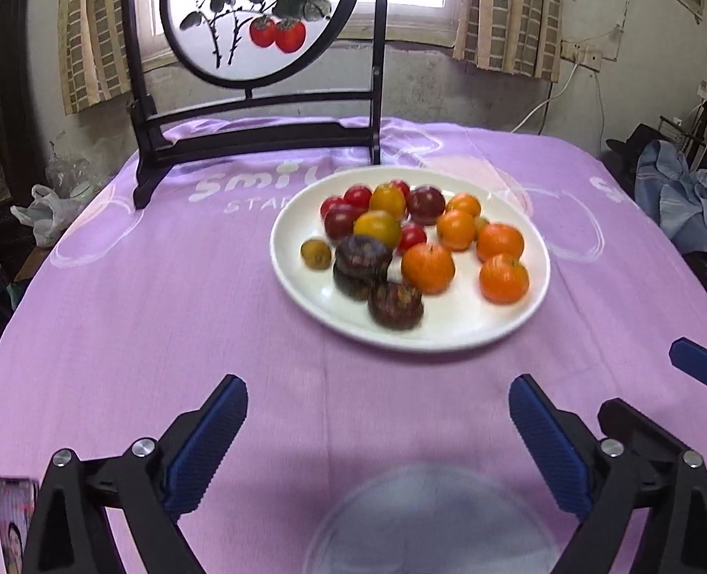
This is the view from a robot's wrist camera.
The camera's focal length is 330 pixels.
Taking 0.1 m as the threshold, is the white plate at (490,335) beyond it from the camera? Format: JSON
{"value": true}
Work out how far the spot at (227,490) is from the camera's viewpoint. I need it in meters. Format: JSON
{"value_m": 0.17}
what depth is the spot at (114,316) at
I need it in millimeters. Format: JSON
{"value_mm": 258}
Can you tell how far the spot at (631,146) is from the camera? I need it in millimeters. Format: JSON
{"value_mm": 772}
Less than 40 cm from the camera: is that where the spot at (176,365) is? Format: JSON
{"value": true}
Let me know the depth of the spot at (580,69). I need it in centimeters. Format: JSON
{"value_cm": 77}
